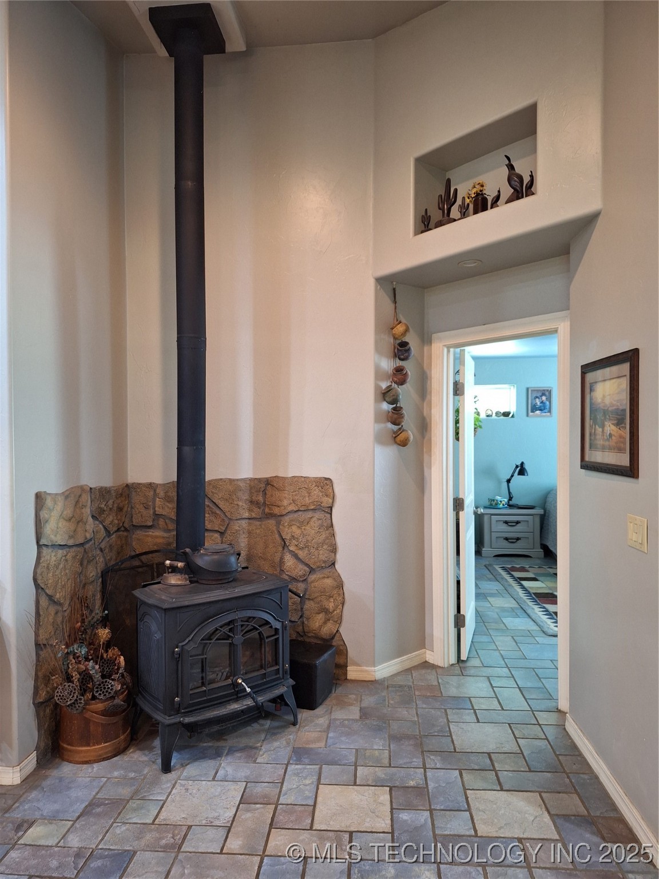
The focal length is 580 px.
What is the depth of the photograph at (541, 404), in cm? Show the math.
Endpoints: (539, 387), (539, 417)
Actual size ≈ 37.4 cm
Size in the image = 417 − 387 = 30 px
Depth = focal length × actual size / size in the image = 580 × 37.4 / 30 = 723.1 cm
